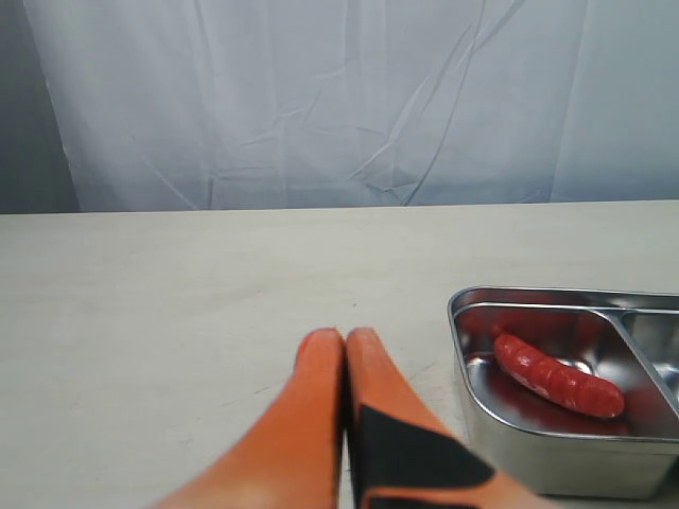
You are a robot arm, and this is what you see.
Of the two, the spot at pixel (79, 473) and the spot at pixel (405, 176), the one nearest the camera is the spot at pixel (79, 473).
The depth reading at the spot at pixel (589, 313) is 16.3in.
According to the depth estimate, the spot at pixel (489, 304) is 16.6in from the camera.
